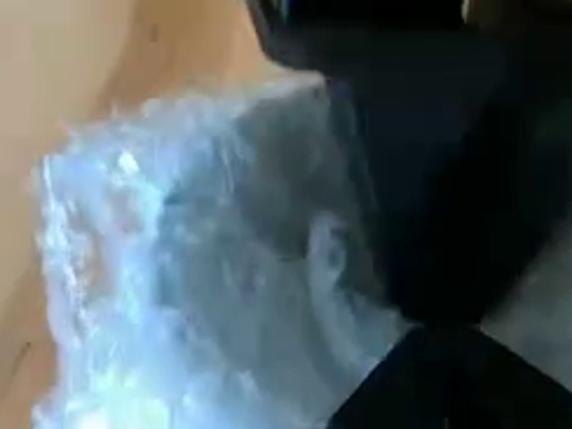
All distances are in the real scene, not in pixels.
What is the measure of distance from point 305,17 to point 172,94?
0.707ft

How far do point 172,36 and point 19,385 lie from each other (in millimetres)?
172

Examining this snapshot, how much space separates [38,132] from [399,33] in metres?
0.226

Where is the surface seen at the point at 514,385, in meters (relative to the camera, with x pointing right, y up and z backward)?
(0.025, -0.019, -0.081)

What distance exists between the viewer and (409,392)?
80 mm

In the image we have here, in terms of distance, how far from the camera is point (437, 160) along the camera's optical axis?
0.114 metres

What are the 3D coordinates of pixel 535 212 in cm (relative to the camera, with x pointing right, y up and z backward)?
(4.0, 0.0, -11.7)

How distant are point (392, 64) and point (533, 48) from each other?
0.77 inches

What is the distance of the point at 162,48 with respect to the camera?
33.7cm

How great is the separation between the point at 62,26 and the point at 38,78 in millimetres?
35

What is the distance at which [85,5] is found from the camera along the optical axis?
1.174 feet

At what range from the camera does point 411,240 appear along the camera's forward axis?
0.122 metres

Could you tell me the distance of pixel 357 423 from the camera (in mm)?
73

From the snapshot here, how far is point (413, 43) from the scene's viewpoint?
0.105 metres

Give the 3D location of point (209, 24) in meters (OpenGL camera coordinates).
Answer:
(-0.033, 0.085, -0.348)

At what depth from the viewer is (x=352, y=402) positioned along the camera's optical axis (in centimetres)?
7.9

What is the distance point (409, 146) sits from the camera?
113 mm

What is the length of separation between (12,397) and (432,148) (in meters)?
0.165
